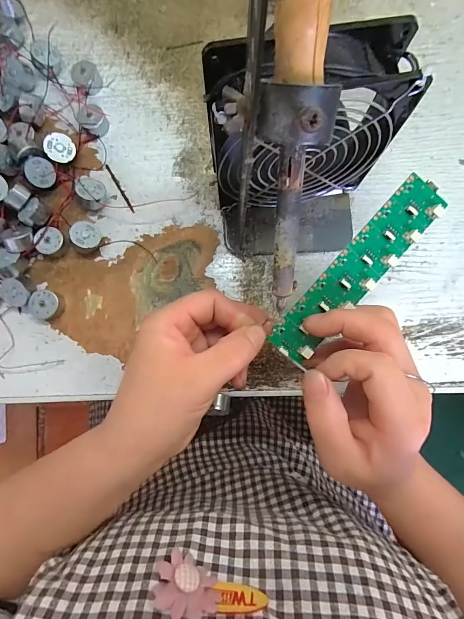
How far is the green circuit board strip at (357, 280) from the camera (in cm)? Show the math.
Edges: (435, 184), (281, 353)
Actual size ≈ 14.5 cm
Apparent size = √((435 − 281)² + (353 − 184)²) = 229 px
Focal length ≈ 320 px
Depth = focal length × actual size / apparent size = 320 × 14.5 / 229 = 20.3 cm
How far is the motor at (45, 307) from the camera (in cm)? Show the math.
Edges: (26, 305), (64, 305)
Actual size ≈ 3.1 cm
Apparent size = 64 − 26 = 38 px
Depth = focal length × actual size / apparent size = 320 × 3.1 / 38 = 26.1 cm
